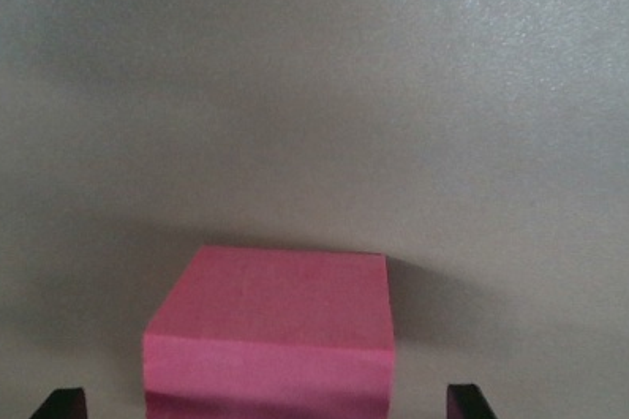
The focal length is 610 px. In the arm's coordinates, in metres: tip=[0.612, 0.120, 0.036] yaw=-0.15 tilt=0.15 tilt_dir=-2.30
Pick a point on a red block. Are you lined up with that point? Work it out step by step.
Red block: pixel (269, 399)
Spot straight below the gripper: (268, 394)
Gap right in the image ≈ 0.002 m
Gap up in the image ≈ 0.010 m
Image right, in the arm's axes = (cos(yaw), sin(yaw)) = (cos(-0.15), sin(-0.15)) = (0.989, -0.149)
Image up, in the arm's axes = (-sin(yaw), cos(yaw)) = (0.149, 0.989)
Move = gap right × image right + gap up × image up = 0.002 × (0.989, -0.149) + 0.010 × (0.149, 0.989) = (0.003, 0.010) m
Target = tip + move = (0.612, 0.120) + (0.003, 0.010) = (0.615, 0.130) m
Distance to move = √(0.003² + 0.010²) = 0.010 m
Lined up (within 0.02 m)? 0.010 < 0.02, so yes
